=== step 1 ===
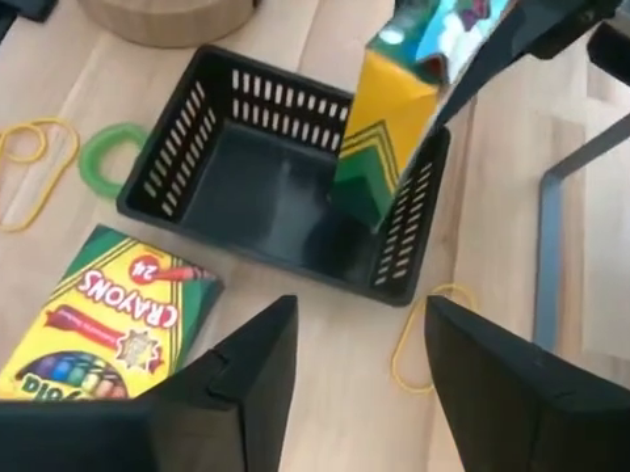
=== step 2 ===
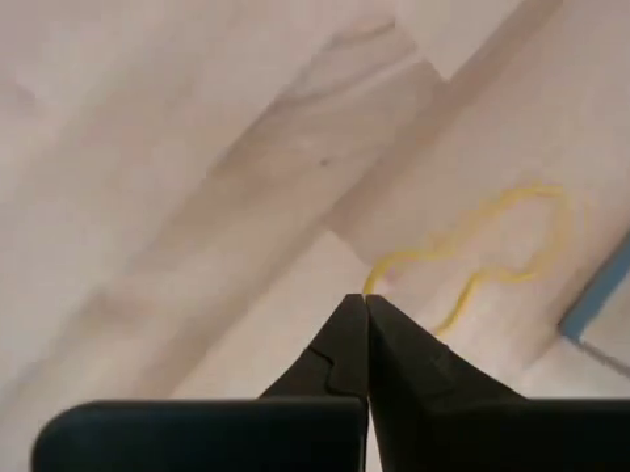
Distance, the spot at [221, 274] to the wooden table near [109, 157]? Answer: 5.6 centimeters
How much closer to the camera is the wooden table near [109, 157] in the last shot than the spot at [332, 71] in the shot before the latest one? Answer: 17.1 centimeters
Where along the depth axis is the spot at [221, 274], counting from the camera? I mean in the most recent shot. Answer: 16.4 centimeters
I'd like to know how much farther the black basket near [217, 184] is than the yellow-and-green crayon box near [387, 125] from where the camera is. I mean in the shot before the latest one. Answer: 13.4 centimeters
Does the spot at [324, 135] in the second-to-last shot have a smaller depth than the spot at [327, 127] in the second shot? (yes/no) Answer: No
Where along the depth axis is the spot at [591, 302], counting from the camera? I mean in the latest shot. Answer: 20.9 centimeters
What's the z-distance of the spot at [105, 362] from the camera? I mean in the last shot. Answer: 16.2 centimeters
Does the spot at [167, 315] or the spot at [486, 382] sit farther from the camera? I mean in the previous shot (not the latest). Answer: The spot at [167, 315]
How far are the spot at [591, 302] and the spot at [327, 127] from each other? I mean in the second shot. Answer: 16.2 centimeters
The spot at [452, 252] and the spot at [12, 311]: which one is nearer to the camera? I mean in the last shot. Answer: The spot at [12, 311]
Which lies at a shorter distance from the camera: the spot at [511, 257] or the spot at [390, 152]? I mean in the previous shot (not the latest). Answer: The spot at [390, 152]
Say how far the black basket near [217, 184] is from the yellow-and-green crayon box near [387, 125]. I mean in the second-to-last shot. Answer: 16.0 centimeters
